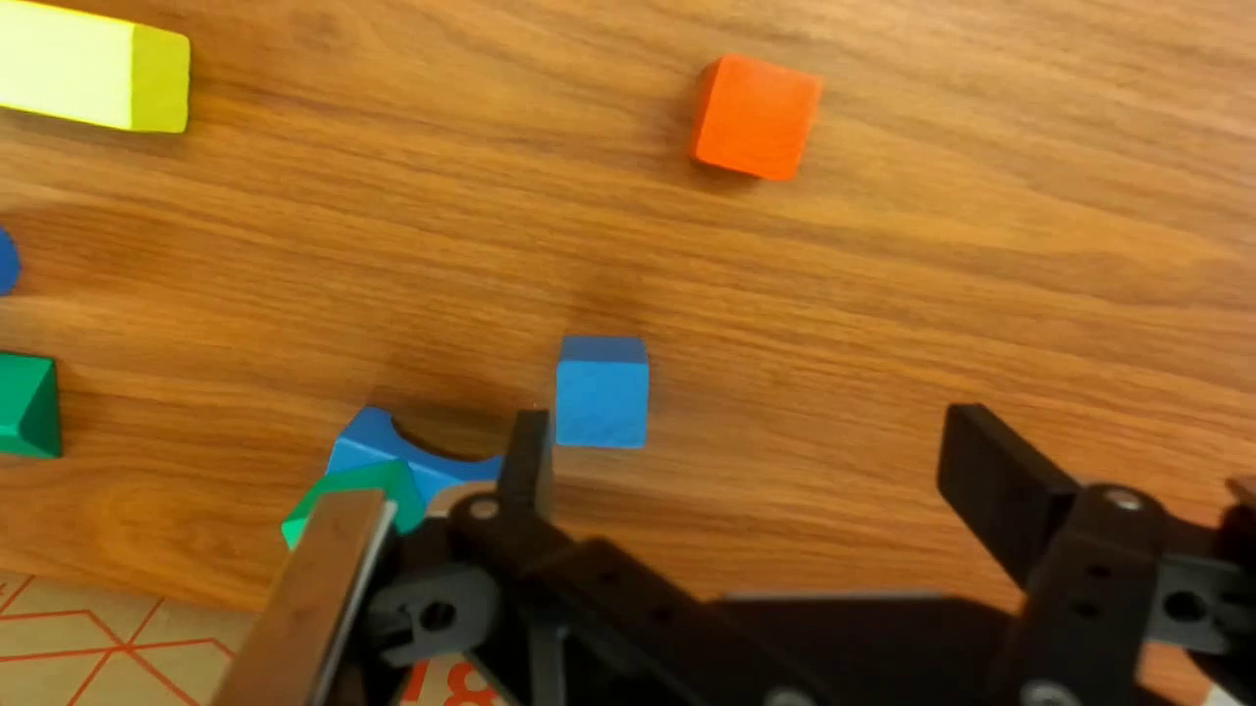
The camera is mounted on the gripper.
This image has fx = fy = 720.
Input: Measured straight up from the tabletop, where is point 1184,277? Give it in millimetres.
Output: 0
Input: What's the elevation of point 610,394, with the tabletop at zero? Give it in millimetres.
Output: 46
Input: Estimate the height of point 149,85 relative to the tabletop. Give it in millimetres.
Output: 18
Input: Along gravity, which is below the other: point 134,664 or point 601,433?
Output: point 134,664
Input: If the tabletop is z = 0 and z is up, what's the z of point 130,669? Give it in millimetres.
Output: 21
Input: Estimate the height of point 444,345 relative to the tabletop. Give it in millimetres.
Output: 0
